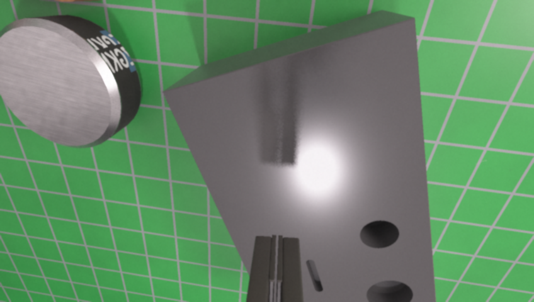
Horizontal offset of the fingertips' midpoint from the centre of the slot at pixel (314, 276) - 7 centimetres
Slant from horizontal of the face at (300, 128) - 0 degrees
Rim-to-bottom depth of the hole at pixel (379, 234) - 2 centimetres
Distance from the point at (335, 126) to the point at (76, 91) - 16 centimetres
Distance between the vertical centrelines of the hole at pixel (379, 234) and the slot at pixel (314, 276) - 5 centimetres
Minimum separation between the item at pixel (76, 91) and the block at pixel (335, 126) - 4 centimetres
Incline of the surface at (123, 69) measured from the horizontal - 90 degrees
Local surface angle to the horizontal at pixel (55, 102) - 0 degrees
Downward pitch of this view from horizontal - 61 degrees
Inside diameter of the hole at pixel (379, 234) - 2 centimetres
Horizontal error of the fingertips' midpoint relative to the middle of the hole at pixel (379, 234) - 6 centimetres
